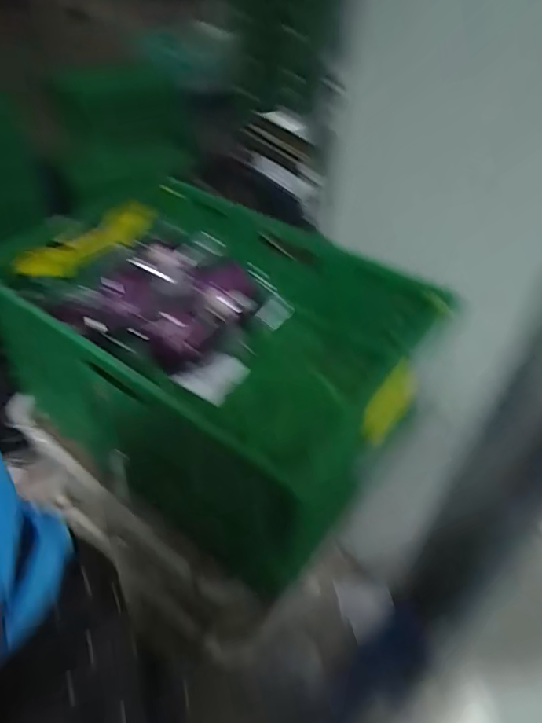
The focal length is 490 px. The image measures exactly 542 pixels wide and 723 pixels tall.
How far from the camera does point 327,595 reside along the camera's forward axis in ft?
4.351

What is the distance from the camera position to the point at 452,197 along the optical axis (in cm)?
97.3

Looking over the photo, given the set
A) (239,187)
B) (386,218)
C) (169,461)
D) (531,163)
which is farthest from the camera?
(239,187)

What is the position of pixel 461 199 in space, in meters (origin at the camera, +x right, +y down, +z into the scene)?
(0.377, -0.321, 0.969)

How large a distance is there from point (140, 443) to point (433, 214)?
0.721m

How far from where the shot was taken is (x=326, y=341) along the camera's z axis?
3.266 ft

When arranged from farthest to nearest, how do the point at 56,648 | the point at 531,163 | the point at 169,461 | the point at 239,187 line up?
the point at 239,187 > the point at 531,163 > the point at 169,461 > the point at 56,648

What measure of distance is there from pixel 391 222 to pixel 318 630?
3.445 feet

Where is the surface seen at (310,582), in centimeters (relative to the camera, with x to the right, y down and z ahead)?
(10.9, 60.7, 134.6)

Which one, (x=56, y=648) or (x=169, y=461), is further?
(x=169, y=461)

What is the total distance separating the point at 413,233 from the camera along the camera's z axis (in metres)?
1.023

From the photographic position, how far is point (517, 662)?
0.494m

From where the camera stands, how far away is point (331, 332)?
98.6cm

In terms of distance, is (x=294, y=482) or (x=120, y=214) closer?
(x=294, y=482)

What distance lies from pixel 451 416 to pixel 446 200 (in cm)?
43.4

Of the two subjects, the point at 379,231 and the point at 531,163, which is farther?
the point at 379,231

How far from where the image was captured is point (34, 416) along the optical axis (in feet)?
3.121

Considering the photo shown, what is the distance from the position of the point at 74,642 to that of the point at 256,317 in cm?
68.9

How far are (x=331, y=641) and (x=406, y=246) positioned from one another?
101.7cm

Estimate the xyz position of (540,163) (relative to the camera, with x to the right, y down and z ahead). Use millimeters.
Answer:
(490, -360, 892)

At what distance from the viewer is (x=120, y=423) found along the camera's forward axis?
0.715 metres

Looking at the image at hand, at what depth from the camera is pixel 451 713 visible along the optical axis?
0.403 meters

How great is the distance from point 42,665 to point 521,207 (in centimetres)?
103.8
